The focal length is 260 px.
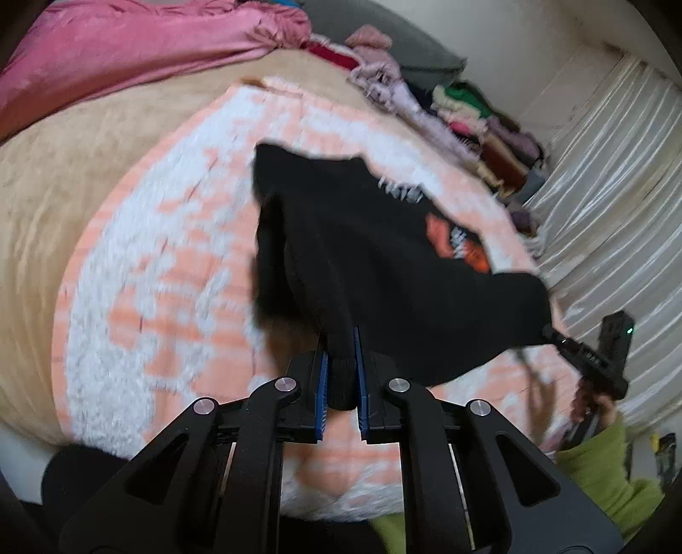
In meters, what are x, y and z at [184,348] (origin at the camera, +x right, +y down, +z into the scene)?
(-0.097, 0.048, 0.137)

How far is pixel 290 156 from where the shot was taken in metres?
0.256

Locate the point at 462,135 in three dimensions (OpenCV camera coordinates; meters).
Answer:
(0.830, -0.929, 1.477)

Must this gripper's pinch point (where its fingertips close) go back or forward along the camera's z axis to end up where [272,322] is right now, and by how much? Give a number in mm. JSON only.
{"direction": "forward", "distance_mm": 46}

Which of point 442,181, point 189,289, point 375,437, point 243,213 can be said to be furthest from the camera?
point 442,181

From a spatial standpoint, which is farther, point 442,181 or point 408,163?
point 442,181

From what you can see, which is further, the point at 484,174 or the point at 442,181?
the point at 484,174

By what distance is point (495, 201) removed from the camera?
887 millimetres

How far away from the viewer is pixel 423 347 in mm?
213

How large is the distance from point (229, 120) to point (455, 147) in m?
0.885

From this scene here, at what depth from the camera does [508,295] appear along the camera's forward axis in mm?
276

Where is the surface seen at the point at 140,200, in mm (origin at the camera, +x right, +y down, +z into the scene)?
(-167, -59, 167)

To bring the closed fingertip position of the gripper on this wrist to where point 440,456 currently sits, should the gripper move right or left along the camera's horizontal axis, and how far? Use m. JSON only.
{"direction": "right", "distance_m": 0.023}

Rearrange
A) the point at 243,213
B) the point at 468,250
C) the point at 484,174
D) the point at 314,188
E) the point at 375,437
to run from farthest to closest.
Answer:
the point at 484,174 → the point at 468,250 → the point at 314,188 → the point at 243,213 → the point at 375,437

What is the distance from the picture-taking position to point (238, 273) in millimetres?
182

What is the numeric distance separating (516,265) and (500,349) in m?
0.384

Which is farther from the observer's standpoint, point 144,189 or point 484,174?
point 484,174

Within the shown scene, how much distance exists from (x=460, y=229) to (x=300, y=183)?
280 millimetres

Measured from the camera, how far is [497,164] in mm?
1582

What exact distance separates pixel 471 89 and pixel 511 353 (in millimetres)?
1896

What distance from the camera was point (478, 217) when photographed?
1.920 ft

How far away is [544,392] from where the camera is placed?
31.9cm

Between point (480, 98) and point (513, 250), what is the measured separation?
152.3 cm

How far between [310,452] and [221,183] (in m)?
0.239

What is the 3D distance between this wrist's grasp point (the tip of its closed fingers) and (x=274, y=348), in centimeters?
6.1

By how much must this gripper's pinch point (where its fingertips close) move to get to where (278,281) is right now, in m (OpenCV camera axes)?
(-0.042, -0.028, 0.044)

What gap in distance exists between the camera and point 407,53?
4.660 feet
